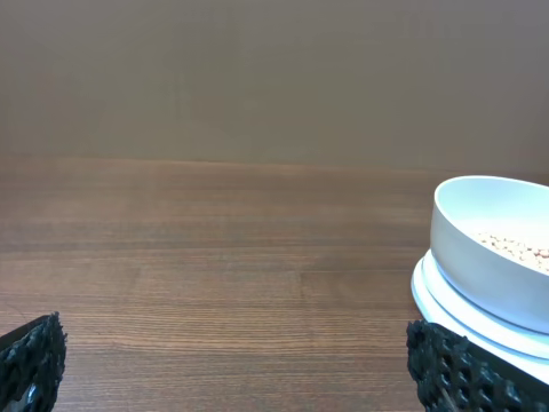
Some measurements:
sideways offset of the bowl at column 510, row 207 from fingertips	right: 10.2 in
